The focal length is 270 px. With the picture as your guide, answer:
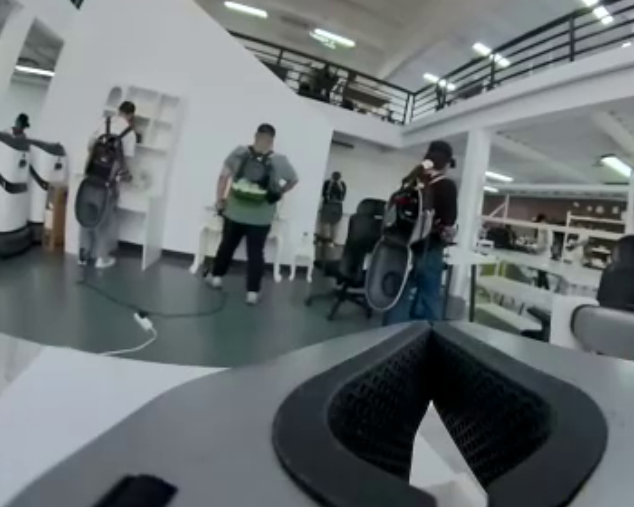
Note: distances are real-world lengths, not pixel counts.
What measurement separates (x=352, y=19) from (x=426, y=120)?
424.8 cm

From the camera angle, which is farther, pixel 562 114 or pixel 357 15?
pixel 357 15

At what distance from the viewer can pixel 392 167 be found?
583.8 centimetres

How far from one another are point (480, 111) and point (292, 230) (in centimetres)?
299.0

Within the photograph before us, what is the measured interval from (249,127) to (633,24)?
453.3 cm

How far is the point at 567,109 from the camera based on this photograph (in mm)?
1646

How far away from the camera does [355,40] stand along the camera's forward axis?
6.263 m

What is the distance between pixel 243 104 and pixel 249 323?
252.4 cm

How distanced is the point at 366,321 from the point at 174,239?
245.9 cm

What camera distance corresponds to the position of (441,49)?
5553 mm

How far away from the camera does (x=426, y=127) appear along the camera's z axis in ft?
13.515

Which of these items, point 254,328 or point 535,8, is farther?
point 535,8

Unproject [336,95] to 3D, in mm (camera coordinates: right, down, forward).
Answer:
(211, -3194, 5102)

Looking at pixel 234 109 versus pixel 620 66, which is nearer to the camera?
pixel 620 66

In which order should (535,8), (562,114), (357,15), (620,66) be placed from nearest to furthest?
(620,66), (562,114), (535,8), (357,15)

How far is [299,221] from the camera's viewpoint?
3.681 m

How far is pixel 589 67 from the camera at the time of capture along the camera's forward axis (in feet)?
4.079

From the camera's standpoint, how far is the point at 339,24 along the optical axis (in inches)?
232.19

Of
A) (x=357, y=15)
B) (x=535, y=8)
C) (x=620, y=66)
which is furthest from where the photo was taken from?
(x=357, y=15)

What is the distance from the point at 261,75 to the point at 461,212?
3.182 metres

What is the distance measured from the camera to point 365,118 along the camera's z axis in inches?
192.49

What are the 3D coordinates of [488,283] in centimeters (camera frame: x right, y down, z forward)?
(224.3, 50.5, 326.5)

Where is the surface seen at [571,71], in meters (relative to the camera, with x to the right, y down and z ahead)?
(2.293, -1.689, 1.434)
